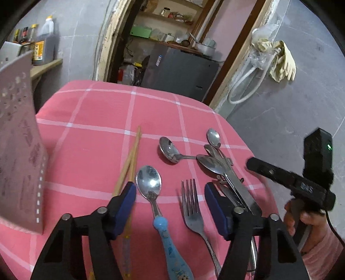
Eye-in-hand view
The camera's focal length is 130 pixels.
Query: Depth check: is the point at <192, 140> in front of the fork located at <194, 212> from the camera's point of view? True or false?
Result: False.
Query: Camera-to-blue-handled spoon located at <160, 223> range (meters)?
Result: Approx. 0.121 m.
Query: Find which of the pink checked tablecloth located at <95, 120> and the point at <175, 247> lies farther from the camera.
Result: The pink checked tablecloth located at <95, 120>.
